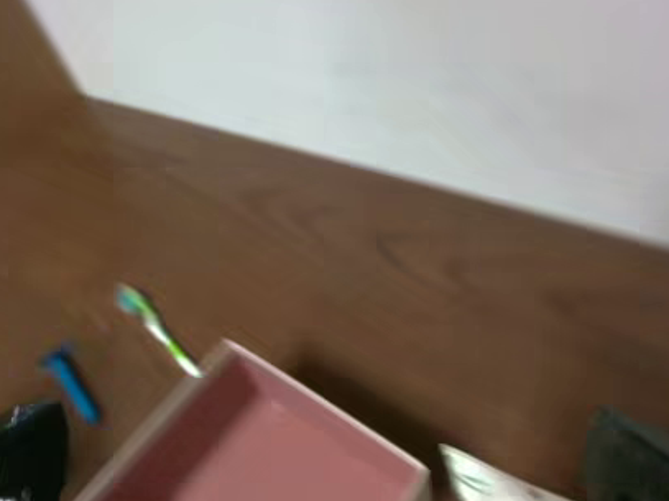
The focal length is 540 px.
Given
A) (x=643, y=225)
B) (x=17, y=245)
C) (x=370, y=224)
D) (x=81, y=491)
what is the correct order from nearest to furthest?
(x=81, y=491) → (x=643, y=225) → (x=370, y=224) → (x=17, y=245)

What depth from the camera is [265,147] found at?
757 mm

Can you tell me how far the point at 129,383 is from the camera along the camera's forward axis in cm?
54.0

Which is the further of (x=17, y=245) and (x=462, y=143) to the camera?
(x=17, y=245)

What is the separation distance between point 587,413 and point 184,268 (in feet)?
1.458

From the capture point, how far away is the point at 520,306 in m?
0.509

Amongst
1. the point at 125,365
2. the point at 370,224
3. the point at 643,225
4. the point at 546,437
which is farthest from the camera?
the point at 370,224

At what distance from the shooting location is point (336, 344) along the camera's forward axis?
52.2 cm

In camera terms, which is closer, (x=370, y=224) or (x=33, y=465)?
(x=33, y=465)

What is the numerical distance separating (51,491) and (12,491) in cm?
1.0

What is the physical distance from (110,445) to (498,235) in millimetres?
441

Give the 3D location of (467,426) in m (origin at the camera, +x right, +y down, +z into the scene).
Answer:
(0.110, 0.146, 0.446)

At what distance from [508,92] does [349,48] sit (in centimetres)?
16.9

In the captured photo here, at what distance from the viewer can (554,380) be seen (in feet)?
1.497

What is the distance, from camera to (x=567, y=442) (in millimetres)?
422

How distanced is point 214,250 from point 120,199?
0.203m

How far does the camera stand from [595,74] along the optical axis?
0.429 meters

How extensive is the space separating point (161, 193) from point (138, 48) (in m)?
0.221

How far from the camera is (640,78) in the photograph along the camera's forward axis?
0.412m

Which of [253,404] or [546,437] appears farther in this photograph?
[253,404]

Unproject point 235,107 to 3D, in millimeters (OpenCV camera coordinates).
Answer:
(-138, -201, 744)

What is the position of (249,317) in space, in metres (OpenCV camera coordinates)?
(-0.091, 0.071, 0.564)

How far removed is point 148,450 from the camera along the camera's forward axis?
0.402 meters
